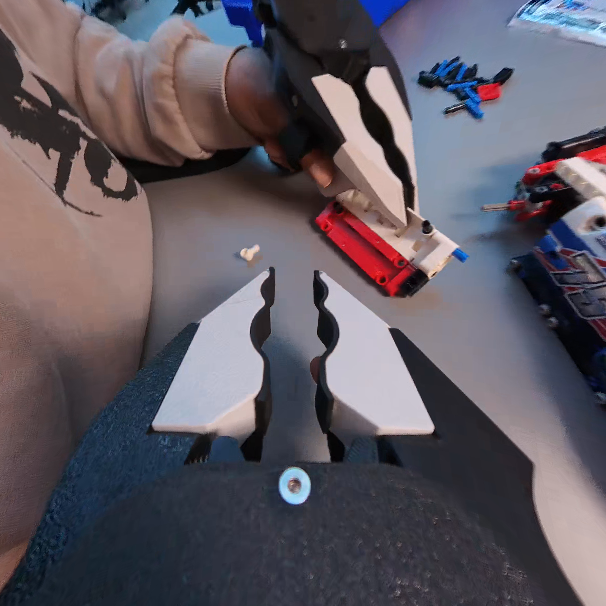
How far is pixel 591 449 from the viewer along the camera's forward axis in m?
0.13

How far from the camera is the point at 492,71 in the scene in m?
0.26

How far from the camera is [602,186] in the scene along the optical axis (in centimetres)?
13.6

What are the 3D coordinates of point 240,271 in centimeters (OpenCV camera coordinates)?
(-5.2, -2.7, 22.1)

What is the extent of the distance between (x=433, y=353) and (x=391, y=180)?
0.11 m

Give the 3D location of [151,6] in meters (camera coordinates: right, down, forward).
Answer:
(-1.637, -3.177, 2.769)

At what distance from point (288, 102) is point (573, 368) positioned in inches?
8.44

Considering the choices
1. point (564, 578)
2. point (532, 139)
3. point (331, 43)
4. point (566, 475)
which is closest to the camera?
point (564, 578)

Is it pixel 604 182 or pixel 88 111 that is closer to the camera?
pixel 604 182

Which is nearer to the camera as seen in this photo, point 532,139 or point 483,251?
point 483,251

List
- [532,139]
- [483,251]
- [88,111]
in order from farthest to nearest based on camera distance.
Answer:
[88,111] → [532,139] → [483,251]

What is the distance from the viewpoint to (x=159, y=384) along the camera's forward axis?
0.238 feet

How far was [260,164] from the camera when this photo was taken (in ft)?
0.90

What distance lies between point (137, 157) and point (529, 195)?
351mm

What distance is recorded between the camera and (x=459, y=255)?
0.16 m

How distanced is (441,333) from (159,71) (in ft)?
0.96

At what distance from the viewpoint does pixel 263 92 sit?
0.18 metres

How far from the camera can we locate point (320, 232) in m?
0.22

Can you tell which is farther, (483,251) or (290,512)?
(483,251)

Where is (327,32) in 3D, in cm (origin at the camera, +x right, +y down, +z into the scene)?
(1.4, -16.0, 15.6)

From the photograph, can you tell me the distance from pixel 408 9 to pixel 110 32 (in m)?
0.36

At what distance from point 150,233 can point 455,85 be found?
0.32 meters

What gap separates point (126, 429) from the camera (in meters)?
0.06
